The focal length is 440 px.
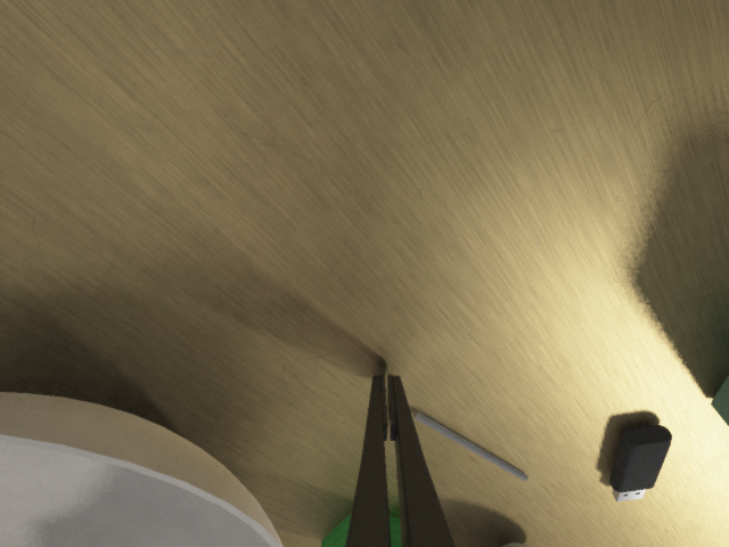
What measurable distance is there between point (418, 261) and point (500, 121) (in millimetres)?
42

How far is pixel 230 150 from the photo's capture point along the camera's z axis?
0.10m

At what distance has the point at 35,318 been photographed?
0.13 metres

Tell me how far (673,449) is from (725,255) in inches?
4.24

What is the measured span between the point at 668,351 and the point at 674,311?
0.02 metres

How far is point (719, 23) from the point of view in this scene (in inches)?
3.61

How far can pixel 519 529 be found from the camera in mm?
232

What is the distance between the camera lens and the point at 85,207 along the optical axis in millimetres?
110

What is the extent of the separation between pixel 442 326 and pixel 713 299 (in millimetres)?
86

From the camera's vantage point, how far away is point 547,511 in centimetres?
22.1

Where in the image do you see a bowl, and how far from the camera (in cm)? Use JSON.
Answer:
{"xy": [111, 494], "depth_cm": 18.4}

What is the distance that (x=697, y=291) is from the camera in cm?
13.6

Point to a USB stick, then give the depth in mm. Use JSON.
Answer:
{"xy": [639, 460], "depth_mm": 181}

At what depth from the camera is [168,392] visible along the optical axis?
0.15m

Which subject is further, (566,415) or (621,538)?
(621,538)

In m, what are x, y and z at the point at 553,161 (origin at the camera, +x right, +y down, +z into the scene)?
(0.046, -0.028, 0.108)

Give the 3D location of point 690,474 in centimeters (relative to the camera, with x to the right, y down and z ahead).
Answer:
(15.3, 9.4, 20.6)
